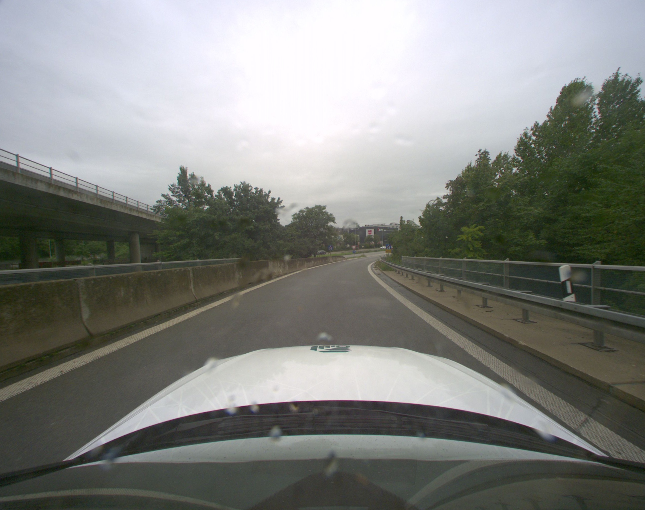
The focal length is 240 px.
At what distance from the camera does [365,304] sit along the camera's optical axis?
7.17m

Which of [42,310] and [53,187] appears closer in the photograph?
[42,310]

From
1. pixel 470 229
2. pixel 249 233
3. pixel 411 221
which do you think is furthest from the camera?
pixel 411 221

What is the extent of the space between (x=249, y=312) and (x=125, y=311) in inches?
98.7

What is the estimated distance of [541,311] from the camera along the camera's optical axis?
13.3ft

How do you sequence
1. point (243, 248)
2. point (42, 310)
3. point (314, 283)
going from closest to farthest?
point (42, 310) < point (314, 283) < point (243, 248)

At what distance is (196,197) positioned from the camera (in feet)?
51.7

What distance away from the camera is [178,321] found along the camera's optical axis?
17.7ft

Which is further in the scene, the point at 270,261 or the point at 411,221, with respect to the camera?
the point at 411,221

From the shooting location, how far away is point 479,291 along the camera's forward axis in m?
5.83

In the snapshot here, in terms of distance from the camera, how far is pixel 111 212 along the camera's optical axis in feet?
80.4

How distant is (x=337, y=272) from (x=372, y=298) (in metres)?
10.0

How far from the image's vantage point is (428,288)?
9423 millimetres

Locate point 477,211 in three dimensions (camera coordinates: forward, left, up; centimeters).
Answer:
(1347, -842, 234)

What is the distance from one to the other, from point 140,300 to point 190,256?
1332cm

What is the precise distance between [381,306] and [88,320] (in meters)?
6.34

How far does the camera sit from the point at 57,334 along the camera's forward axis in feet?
11.8

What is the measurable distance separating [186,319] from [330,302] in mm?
3874

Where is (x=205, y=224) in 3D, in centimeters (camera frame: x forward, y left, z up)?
(1537, 772, 183)

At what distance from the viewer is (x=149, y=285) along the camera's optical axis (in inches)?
215

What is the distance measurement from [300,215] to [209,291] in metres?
34.1

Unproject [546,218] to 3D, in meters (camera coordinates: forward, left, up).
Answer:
(18.91, -17.18, 2.73)

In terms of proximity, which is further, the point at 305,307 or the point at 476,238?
the point at 476,238
